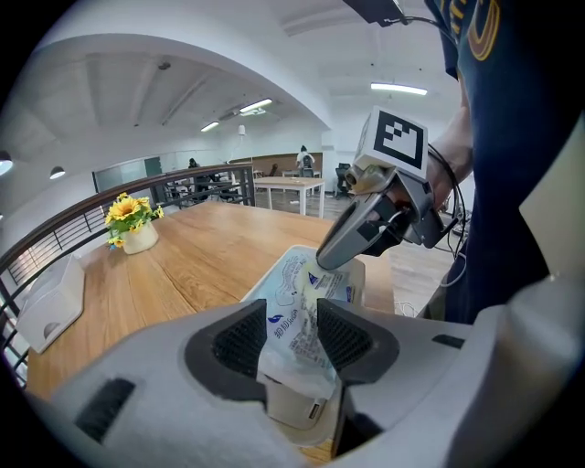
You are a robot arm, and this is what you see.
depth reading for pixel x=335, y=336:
0.07m
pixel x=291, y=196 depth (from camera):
4.04m
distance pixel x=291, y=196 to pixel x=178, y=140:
5.06m
